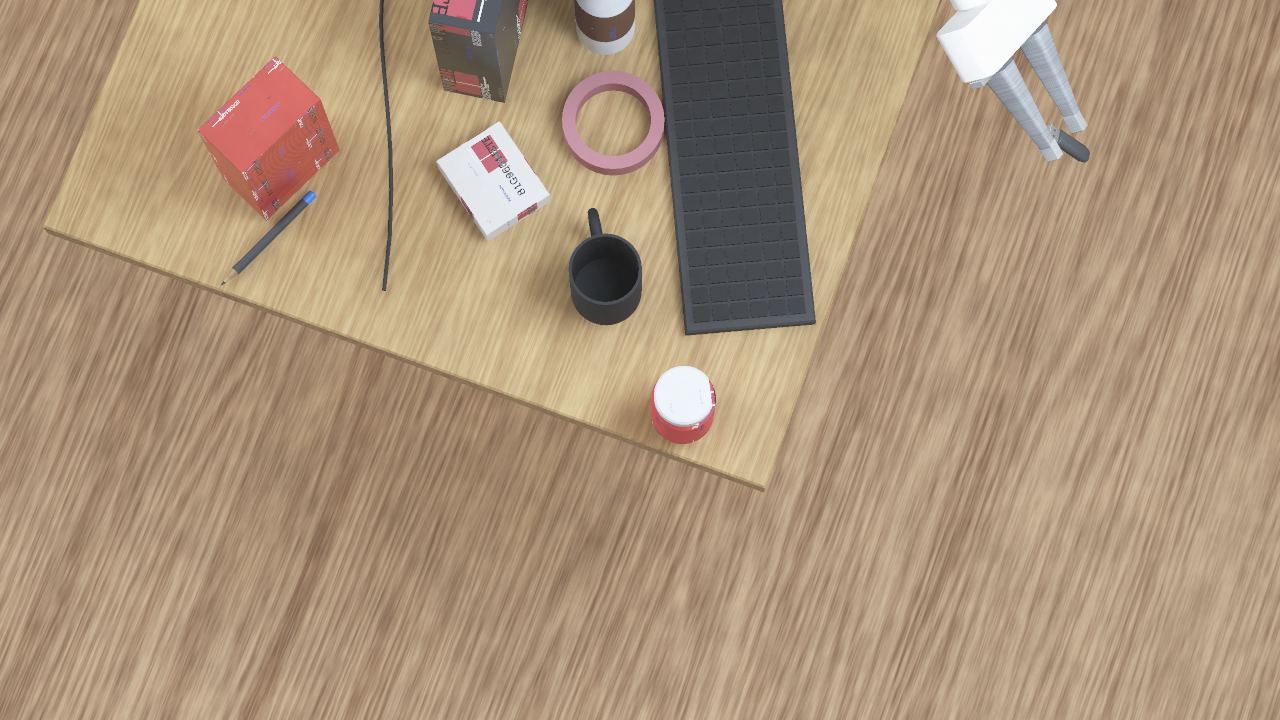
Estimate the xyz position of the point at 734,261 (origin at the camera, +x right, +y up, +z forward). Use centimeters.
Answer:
(9.4, 9.8, 273.2)

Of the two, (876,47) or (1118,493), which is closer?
(876,47)

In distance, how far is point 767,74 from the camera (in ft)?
9.10

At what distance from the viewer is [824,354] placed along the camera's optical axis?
346.3 cm

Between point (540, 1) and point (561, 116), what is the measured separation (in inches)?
4.89

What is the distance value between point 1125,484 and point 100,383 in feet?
4.24

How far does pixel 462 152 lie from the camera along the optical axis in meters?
2.75

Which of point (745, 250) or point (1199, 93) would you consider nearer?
point (745, 250)

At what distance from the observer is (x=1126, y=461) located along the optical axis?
3.44 m

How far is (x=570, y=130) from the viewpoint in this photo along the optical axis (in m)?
2.75

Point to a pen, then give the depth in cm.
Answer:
(270, 236), 274.4 cm

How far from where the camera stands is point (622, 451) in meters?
3.44

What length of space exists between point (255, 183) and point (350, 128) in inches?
6.71

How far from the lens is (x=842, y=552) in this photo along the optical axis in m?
3.41

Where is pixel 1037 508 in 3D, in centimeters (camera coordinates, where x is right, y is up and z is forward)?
(49.5, -18.5, 342.3)

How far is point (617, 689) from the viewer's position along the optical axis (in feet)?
11.07

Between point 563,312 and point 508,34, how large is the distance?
28.1 centimetres

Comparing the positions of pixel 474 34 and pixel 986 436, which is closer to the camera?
pixel 474 34

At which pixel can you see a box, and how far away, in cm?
[270,138], 259.5 cm
